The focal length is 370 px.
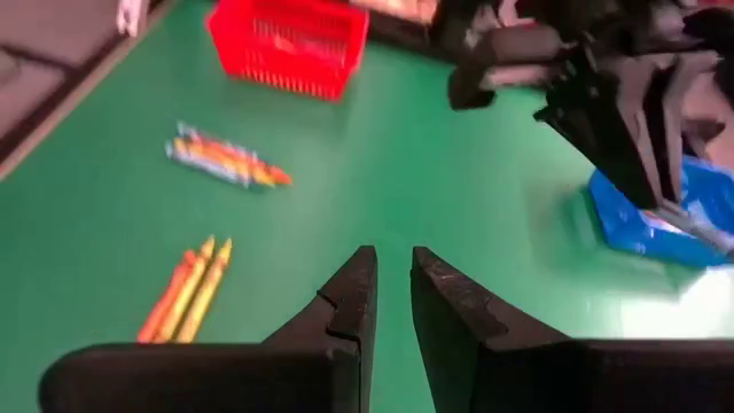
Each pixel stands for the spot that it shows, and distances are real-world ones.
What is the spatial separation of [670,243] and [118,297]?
1.559 ft

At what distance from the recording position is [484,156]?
420 millimetres

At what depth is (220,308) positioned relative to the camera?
0.26 m

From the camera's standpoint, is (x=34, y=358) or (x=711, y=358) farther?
(x=34, y=358)

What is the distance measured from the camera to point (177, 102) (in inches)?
14.31

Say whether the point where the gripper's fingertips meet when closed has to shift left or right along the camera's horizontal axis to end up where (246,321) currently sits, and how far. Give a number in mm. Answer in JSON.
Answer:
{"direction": "left", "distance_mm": 92}

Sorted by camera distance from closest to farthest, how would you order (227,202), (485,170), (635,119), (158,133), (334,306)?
1. (334,306)
2. (635,119)
3. (227,202)
4. (158,133)
5. (485,170)

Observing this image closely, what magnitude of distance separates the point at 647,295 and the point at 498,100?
28.1 centimetres

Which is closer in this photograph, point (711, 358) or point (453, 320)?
point (711, 358)

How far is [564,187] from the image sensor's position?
0.42m

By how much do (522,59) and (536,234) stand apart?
0.24 m

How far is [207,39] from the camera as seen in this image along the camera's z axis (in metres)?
0.43

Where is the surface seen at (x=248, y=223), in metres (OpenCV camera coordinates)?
(-0.094, 0.016, 0.302)

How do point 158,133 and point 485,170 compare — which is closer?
point 158,133

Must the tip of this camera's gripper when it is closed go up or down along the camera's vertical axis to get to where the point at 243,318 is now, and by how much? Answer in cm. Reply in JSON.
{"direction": "down", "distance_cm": 6.1}

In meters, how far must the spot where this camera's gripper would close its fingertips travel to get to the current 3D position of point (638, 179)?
0.16

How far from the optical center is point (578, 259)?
1.178 ft

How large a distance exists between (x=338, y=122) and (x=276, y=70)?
8.3 cm

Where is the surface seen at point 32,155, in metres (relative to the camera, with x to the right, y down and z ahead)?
(-0.264, -0.038, 0.294)

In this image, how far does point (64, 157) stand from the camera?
0.30 m

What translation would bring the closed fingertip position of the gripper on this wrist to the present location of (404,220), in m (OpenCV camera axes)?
(0.026, -0.002, 0.231)

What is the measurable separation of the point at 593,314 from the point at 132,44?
531 mm

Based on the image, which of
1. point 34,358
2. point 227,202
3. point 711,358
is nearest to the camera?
point 711,358

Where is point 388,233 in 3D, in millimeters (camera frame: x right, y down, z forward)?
(21, 27, 328)

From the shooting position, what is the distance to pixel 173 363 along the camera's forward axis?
33 millimetres

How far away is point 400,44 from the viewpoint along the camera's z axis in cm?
50.5

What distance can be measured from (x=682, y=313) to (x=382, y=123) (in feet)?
1.14
